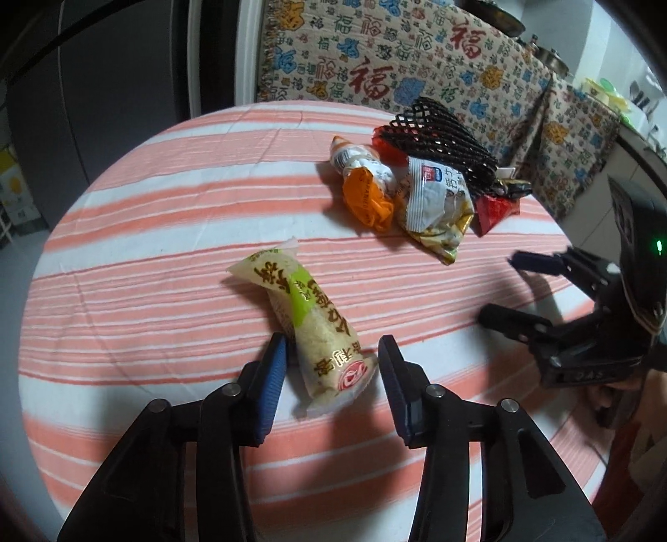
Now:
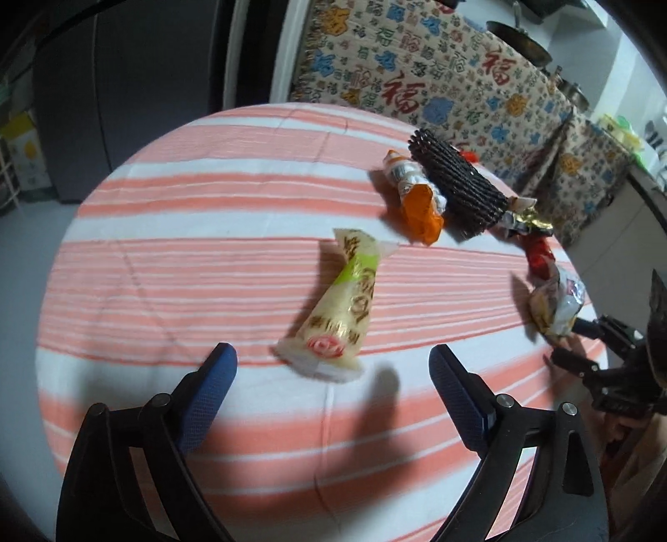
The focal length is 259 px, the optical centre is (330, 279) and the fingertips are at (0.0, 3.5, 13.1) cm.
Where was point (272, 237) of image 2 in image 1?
[203, 249]
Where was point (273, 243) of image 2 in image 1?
[202, 256]
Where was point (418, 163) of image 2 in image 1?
[367, 147]
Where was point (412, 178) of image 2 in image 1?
[357, 163]
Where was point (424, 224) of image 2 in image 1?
[368, 211]
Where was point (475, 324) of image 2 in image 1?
[435, 322]
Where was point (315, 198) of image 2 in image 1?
[251, 201]
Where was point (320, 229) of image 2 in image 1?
[252, 233]
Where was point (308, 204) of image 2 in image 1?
[242, 209]
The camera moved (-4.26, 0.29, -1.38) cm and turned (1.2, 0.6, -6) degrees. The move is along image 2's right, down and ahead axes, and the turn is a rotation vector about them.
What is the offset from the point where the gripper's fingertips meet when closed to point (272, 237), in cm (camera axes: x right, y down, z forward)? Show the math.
Match in image 1: (203, 249)
Lens distortion: too large to triangulate
Depth by eye ≈ 16.1 cm
Right of the camera = (x − centre x) × depth / focal length = (272 − 330) × 16.1 / 259 = -3.6 cm
Down from the camera = (y − centre y) × depth / focal length = (237 − 279) × 16.1 / 259 = -2.6 cm
Offset = (right, down, depth) − fingertips = (-3.6, -2.6, 16.1) − (0.0, 3.5, 13.1) = (-3.6, -6.1, 3.0) cm
Between the fingers? no
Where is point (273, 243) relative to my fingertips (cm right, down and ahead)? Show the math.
Match in image 1: (202, 256)
Lens distortion: too large to triangulate
Depth by eye ≈ 15.8 cm
Right of the camera = (x − centre x) × depth / focal length = (273 − 330) × 15.8 / 259 = -3.5 cm
Down from the camera = (y − centre y) × depth / focal length = (243 − 279) × 15.8 / 259 = -2.2 cm
Offset = (right, down, depth) − fingertips = (-3.5, -2.2, 15.8) − (0.0, 3.5, 13.1) = (-3.5, -5.7, 2.7) cm
Between the fingers? no
